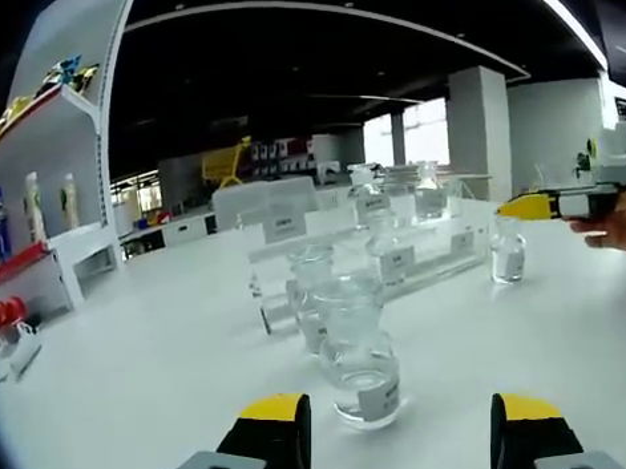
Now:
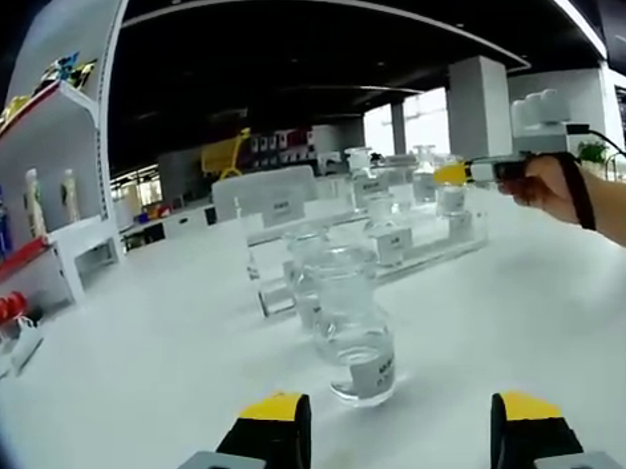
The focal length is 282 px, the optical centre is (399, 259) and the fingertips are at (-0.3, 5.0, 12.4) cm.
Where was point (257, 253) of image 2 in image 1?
[259, 270]
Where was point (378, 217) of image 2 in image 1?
[380, 234]
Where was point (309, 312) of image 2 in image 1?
[313, 333]
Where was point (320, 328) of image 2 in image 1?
[326, 352]
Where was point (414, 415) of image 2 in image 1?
[418, 435]
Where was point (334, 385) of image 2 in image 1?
[339, 407]
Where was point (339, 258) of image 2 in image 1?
[346, 288]
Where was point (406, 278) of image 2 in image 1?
[408, 295]
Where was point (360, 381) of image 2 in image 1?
[367, 406]
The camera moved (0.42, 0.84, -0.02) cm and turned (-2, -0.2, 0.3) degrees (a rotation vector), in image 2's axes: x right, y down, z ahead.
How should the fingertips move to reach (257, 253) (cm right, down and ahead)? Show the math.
Same point in image 1: (259, 270)
Lens distortion: too large to triangulate
Depth by eye ≈ 27.6 cm
Right of the camera ≈ -15.3 cm
Down from the camera ≈ -0.7 cm
From the fingertips = (right, down, depth) − fingertips = (-15.3, -0.7, 27.6) − (-0.3, 5.0, 12.4) = (-15.0, -5.7, 15.2) cm
Between the fingers? no
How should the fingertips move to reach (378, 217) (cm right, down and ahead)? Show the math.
Same point in image 1: (380, 234)
Lens distortion: small
Without the rotation = (380, 234) rotated by (2, 0.2, -0.3) degrees = (381, 224)
Shift in y = 224 − 217 = 7 px, too small to triangulate
Depth by eye ≈ 33.3 cm
Right of the camera = (x − centre x) × depth ÷ focal length = (378 − 399) × 33.3 ÷ 282 = -2.5 cm
Down from the camera = (y − centre y) × depth ÷ focal length = (217 − 259) × 33.3 ÷ 282 = -5.0 cm
From the fingertips = (right, down, depth) − fingertips = (-2.5, -5.0, 33.3) − (-0.3, 5.0, 12.4) = (-2.2, -10.0, 20.9) cm
Between the fingers? no
